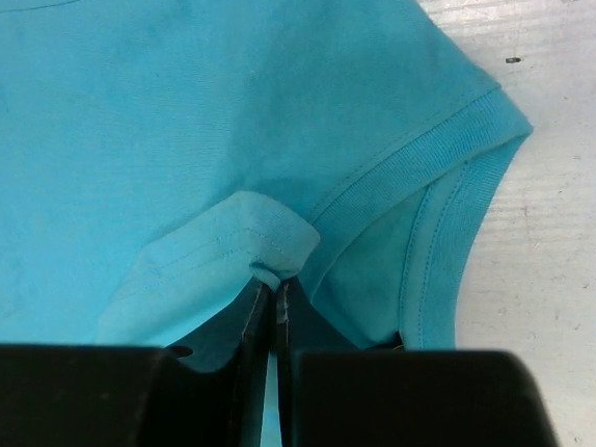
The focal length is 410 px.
> What's the distance from my viewpoint to pixel (295,175)?
around 161 mm
> Determine the distance from pixel (566,337) to pixel (543,300).
around 18 mm
> I'd like the distance from the camera to pixel (529,86).
around 131 mm
> How much distance separates the camera from pixel (543,300)?
around 153 mm
